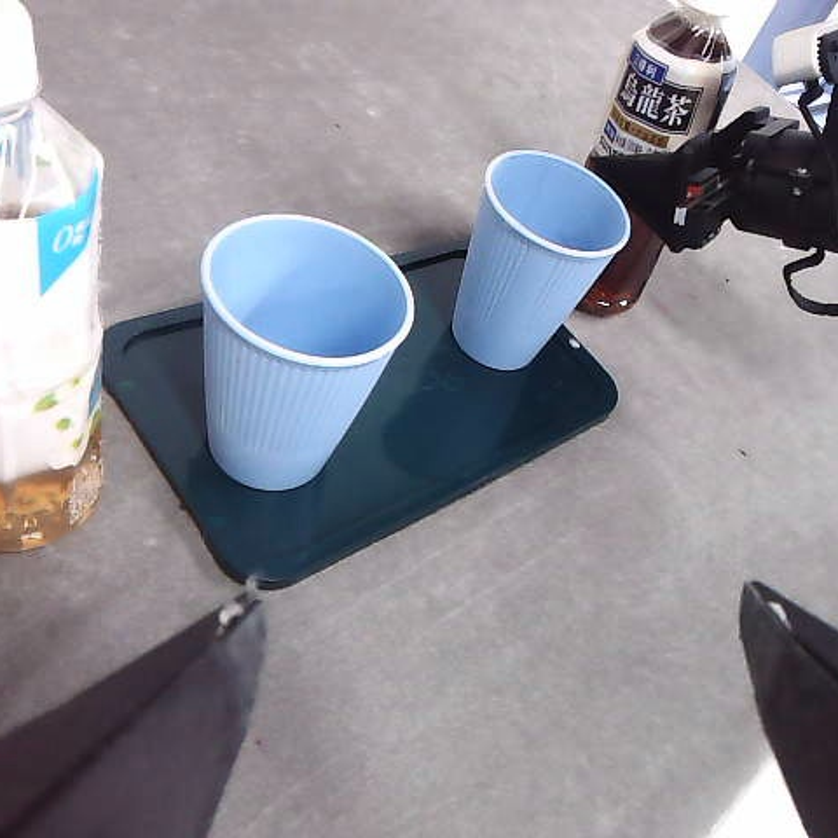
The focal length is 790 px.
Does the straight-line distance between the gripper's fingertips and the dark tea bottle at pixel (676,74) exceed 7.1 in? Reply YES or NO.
YES
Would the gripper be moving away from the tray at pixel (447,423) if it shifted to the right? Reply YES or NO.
YES
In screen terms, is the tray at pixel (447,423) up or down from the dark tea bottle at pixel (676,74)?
down
